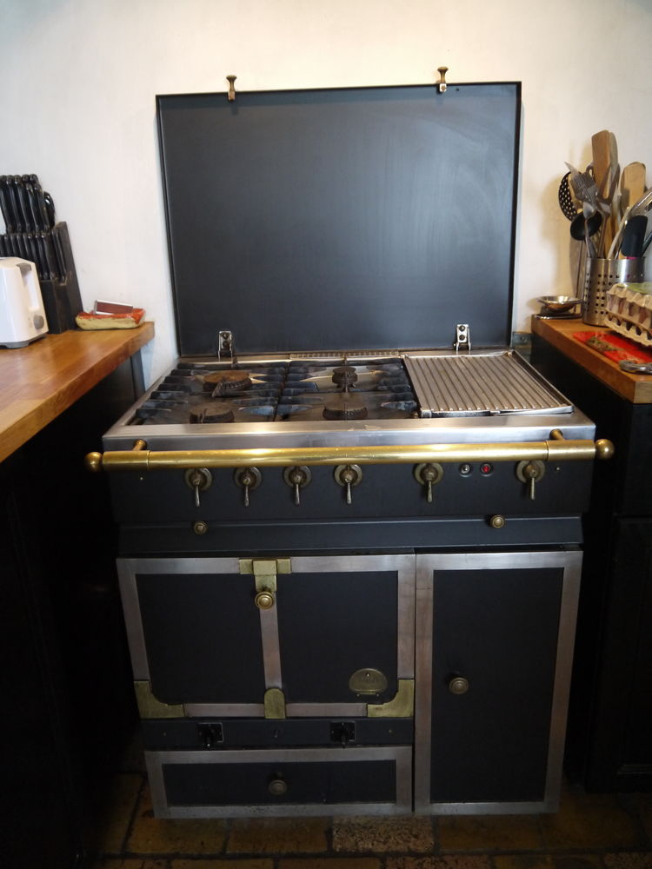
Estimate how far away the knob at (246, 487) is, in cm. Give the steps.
Edges: (247, 467), (247, 507)
Actual size ≈ 6.9 cm
Size in pixels = 507 - 467 = 40 px
Focal length ≈ 700 px
Depth = focal length * actual size / size in pixels = 700 * 6.9 / 40 = 120.8 cm
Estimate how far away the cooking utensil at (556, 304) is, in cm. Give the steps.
Edges: (538, 303), (581, 303)
Actual size ≈ 11.4 cm
Size in pixels = 581 - 538 = 43 px
Depth = focal length * actual size / size in pixels = 700 * 11.4 / 43 = 185.6 cm
